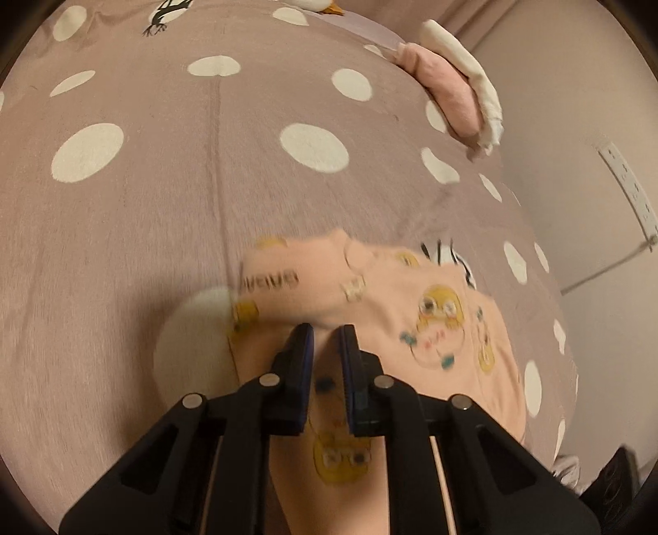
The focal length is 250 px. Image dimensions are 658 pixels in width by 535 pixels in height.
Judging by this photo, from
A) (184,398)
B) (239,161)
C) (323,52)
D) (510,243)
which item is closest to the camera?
(184,398)

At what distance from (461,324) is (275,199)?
0.14 meters

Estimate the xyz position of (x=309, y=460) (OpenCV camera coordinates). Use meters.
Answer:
(-0.008, 0.077, 0.080)

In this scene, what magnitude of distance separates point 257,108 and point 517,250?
41.6 centimetres

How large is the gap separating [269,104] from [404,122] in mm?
212

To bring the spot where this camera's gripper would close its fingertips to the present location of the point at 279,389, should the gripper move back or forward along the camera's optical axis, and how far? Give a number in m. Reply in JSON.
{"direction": "back", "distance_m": 0.060}

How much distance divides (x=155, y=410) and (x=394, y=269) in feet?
0.45

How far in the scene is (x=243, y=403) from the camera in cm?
6.3

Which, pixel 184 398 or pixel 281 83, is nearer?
pixel 184 398

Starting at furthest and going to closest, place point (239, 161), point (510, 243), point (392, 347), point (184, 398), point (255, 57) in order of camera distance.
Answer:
point (510, 243) > point (255, 57) > point (239, 161) > point (392, 347) > point (184, 398)

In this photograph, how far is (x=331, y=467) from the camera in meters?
0.08

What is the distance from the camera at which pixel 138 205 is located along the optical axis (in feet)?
0.37

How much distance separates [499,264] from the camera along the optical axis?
0.27 meters

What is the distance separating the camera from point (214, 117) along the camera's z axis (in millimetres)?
172

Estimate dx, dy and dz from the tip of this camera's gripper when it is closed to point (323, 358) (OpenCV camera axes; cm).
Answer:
(-0.2, 0.2, -3.0)

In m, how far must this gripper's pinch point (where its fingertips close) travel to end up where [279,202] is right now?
0.09

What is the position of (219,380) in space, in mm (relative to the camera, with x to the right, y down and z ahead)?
(-47, 48, 94)

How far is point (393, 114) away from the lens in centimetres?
32.0

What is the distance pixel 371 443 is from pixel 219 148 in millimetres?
204

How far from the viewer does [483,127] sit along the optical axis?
0.36 m

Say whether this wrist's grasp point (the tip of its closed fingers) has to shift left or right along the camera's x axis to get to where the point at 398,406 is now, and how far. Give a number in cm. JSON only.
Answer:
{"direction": "right", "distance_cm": 2.0}

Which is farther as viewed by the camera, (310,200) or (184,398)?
(310,200)

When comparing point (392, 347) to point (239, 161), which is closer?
point (392, 347)

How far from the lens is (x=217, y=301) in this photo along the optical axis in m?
0.11

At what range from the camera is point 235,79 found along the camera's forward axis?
21.0 centimetres

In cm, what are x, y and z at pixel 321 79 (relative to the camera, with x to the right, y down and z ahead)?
(-1.1, -26.2, 27.8)

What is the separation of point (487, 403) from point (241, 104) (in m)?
0.32
